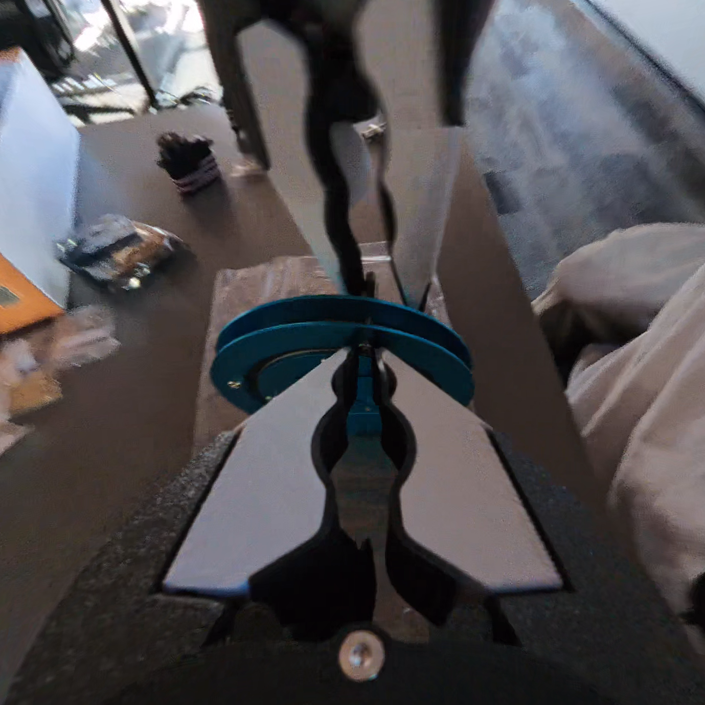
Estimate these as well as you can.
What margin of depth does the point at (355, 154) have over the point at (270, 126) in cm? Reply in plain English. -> The point at (355, 154) sits 3.2 centimeters further back.
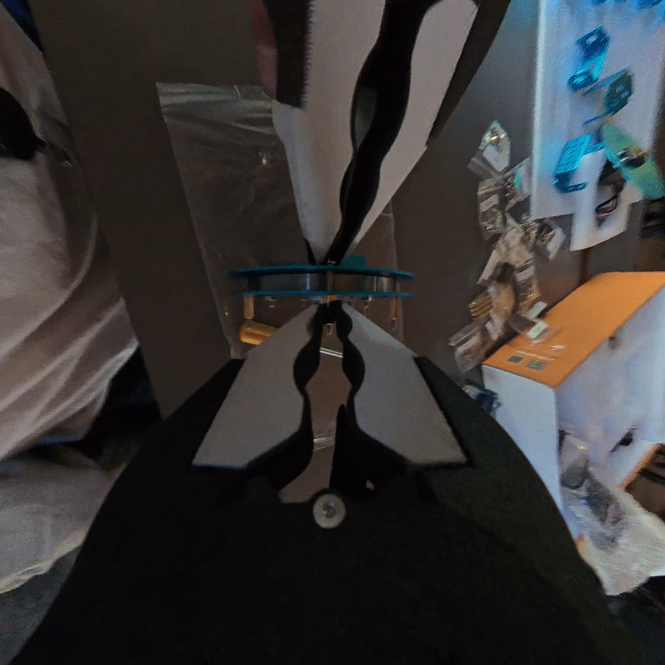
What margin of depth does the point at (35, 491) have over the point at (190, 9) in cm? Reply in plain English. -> The point at (35, 491) sits 8.2 centimeters further back.
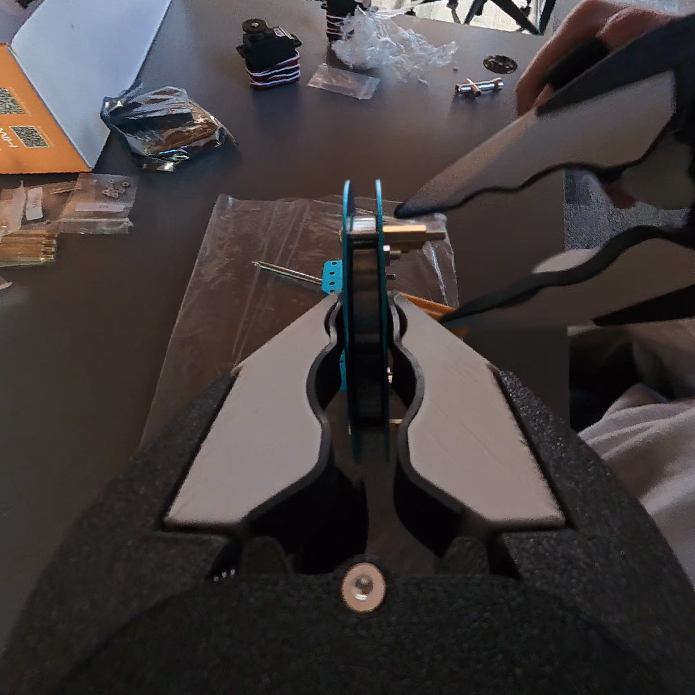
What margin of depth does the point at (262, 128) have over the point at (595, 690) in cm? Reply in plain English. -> The point at (262, 128) sits 29.4 centimeters further back.
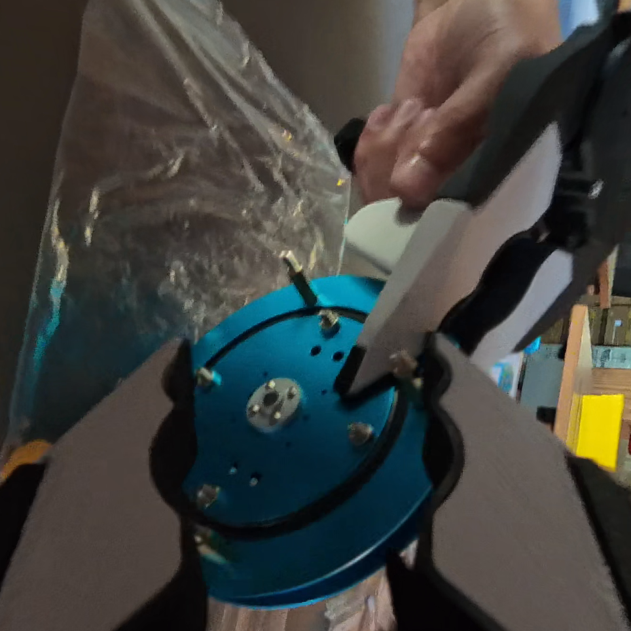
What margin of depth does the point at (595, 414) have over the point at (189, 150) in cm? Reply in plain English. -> The point at (595, 414) sits 127.5 centimeters further back.
